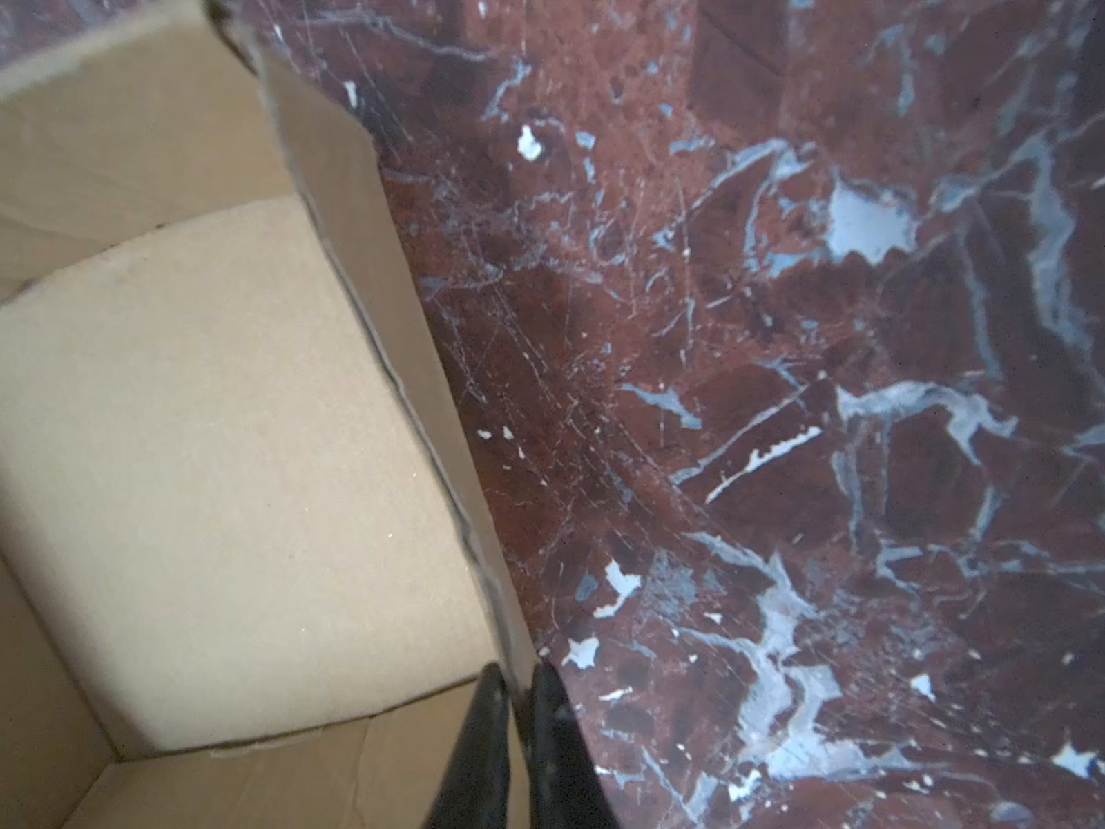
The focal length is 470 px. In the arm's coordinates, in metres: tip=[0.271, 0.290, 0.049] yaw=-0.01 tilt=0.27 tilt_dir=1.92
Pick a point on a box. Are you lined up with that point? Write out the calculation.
Box: pixel (192, 602)
Where the gripper would land: (521, 575)
Offset right in the image ≈ -0.100 m
Offset up in the image ≈ -0.012 m
Image right, in the arm's axes = (cos(yaw), sin(yaw)) = (cos(-0.01), sin(-0.01)) = (1.000, -0.010)
Image up, in the arm's axes = (-sin(yaw), cos(yaw)) = (0.010, 1.000)
Move = offset right * image right + offset up * image up = -0.100 * (1.000, -0.010) + (-0.012) * (0.010, 1.000) = (-0.100, -0.011) m
Goal = tip + move = (0.271, 0.290) + (-0.100, -0.011) = (0.171, 0.279) m
Length of the move = sqrt((-0.100)^2 + (-0.011)^2) = 0.101 m
Lined up (within 0.02 m)? 0.101 >= 0.02, so no
